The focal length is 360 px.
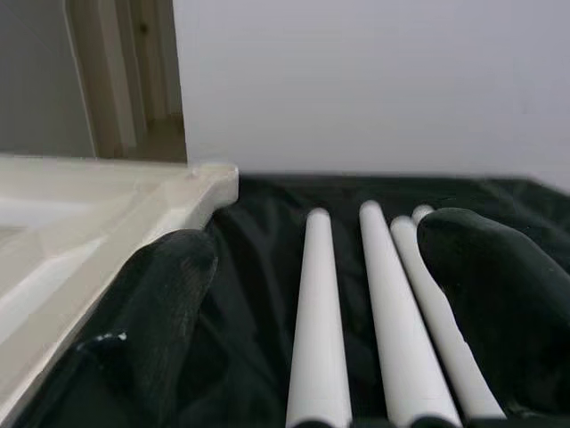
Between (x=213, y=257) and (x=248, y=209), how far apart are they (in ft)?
1.13

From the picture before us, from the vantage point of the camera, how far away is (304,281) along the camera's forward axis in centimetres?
27.3

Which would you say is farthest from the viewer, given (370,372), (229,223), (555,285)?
(229,223)

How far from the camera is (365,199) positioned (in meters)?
0.47

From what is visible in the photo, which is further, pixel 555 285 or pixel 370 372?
pixel 370 372

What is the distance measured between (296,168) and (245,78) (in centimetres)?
15.4

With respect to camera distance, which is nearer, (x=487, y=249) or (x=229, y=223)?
(x=487, y=249)

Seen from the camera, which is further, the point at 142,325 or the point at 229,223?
the point at 229,223

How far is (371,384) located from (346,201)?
27.1 cm

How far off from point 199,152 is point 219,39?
16.2cm

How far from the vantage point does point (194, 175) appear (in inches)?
17.10

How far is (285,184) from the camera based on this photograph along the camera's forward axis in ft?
1.69

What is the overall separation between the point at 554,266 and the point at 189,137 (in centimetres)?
53.2

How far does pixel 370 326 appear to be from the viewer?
0.26m

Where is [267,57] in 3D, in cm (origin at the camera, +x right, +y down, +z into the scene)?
(-2.7, -21.6, 51.3)

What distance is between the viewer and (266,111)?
0.54 m

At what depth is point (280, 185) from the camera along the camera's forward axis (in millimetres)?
511

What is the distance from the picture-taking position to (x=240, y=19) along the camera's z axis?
1.616 feet

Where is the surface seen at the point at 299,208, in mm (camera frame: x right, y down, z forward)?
(17, -2, 447)

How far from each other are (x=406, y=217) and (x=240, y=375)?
0.27 meters

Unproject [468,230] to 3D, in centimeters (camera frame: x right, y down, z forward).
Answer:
(4.1, 0.5, 8.0)

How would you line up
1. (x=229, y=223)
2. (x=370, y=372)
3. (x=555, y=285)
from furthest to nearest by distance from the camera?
(x=229, y=223) > (x=370, y=372) > (x=555, y=285)

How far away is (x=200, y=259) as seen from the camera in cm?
8.5
